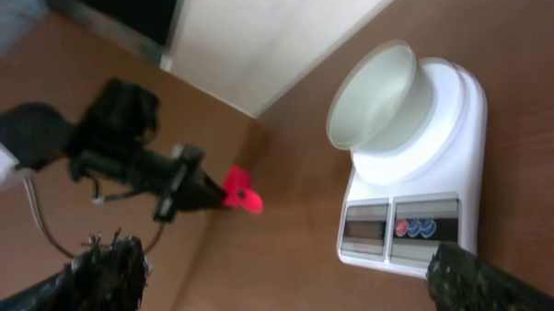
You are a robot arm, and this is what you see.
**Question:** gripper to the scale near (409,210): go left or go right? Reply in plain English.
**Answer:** In this image, the scale sits on the gripper's right.

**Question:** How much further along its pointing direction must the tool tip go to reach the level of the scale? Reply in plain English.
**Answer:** Counting only the direction the gripper points, the scale is ahead of the jaw tips by 5.9 inches.

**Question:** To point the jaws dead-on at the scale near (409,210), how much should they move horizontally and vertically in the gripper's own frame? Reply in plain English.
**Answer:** In the gripper frame, pointing the fingers straight at the scale near (409,210) calls for a shift of 4.2 inches right and 3.7 inches down.

